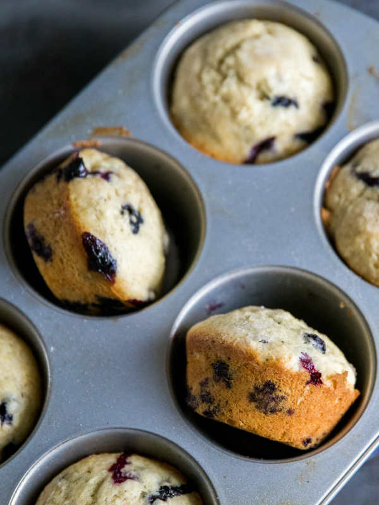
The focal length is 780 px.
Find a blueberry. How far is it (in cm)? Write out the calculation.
Pixel: (99, 257)
Edge pixels: (83, 232), (114, 282)
Size in pixels = √((114 - 83)² + (282 - 232)²) = 59 px
Real size ≈ 2.1 cm
Distance = focal length × real size / size in pixels = 780 × 2.1 / 59 = 27.8 cm
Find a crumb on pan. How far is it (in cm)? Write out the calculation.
Pixel: (110, 131)
Edge pixels: (91, 131), (131, 132)
Size in pixels = √((131 - 91)² + (132 - 131)²) = 40 px
Real size ≈ 1.6 cm
Distance = focal length × real size / size in pixels = 780 × 1.6 / 40 = 31.2 cm
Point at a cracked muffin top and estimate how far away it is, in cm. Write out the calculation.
Pixel: (251, 93)
Edge pixels: (172, 98), (332, 86)
Size in pixels = √((332 - 172)² + (98 - 86)²) = 160 px
Real size ≈ 6.6 cm
Distance = focal length × real size / size in pixels = 780 × 6.6 / 160 = 32.2 cm
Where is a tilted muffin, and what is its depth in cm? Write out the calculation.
Pixel: (268, 375)
Edge pixels: (186, 345), (350, 404)
Size in pixels = √((350 - 186)² + (404 - 345)²) = 174 px
Real size ≈ 5.9 cm
Distance = focal length × real size / size in pixels = 780 × 5.9 / 174 = 26.4 cm
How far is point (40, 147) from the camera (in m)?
0.316
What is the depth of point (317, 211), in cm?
30.2
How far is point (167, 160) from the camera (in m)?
0.314
